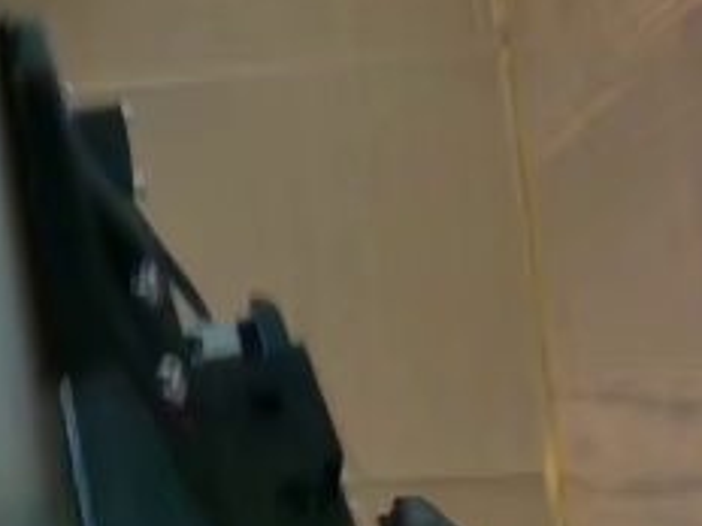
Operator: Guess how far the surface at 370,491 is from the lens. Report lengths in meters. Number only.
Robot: 0.903
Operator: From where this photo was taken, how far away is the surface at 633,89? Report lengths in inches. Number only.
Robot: 24.3
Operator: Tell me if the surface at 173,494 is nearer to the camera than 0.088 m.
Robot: No
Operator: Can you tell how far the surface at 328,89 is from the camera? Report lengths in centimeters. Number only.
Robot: 93.9
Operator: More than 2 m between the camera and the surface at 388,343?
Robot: No
